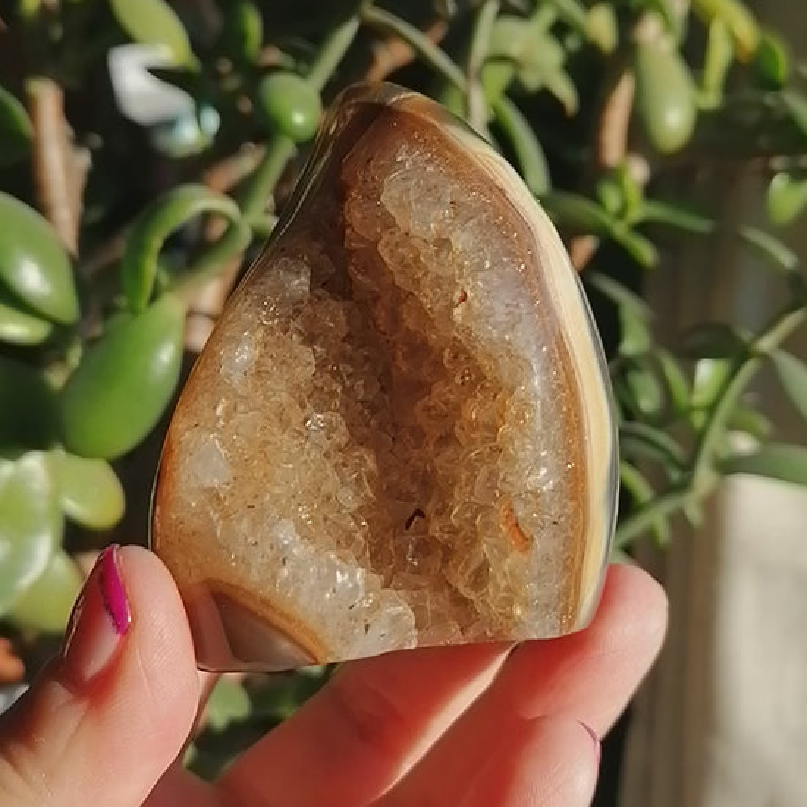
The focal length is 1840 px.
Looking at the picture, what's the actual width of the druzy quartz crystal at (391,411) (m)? About 0.052 m.
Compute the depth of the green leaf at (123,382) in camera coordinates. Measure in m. Its depth is about 0.253 m.
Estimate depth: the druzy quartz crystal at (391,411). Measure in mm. 230 mm, roughly.
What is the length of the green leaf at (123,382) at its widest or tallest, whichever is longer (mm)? Estimated 26 mm.
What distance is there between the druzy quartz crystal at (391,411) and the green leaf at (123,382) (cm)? About 4.4 cm apart.
